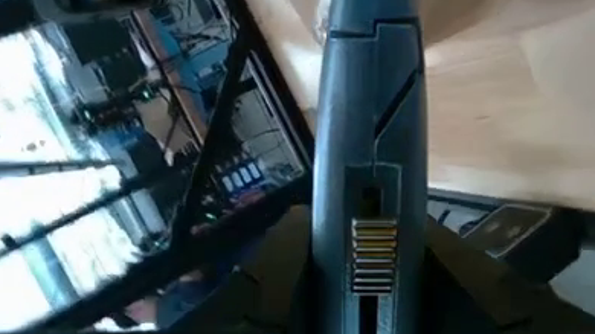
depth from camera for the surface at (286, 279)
~72 millimetres
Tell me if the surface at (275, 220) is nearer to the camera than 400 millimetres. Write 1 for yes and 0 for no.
0
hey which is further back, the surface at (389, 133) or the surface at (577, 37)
The surface at (577, 37)
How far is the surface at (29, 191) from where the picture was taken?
~3774 millimetres
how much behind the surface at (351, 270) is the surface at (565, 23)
~123 millimetres
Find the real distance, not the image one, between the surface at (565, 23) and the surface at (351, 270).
~178 millimetres
